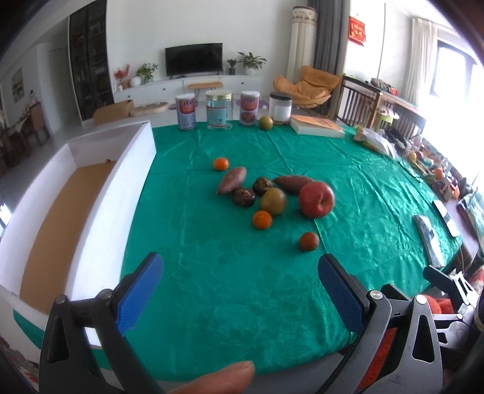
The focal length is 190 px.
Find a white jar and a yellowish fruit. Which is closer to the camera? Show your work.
White jar: at (279, 101), depth ≈ 58.0 cm
Yellowish fruit: at (274, 200), depth ≈ 31.1 cm
Comparison: 31.1 < 58.0
Closer: yellowish fruit
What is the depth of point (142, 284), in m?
0.08
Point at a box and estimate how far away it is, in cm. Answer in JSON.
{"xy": [116, 111], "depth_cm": 203.9}
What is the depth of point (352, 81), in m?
1.70
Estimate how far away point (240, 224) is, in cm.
32.1
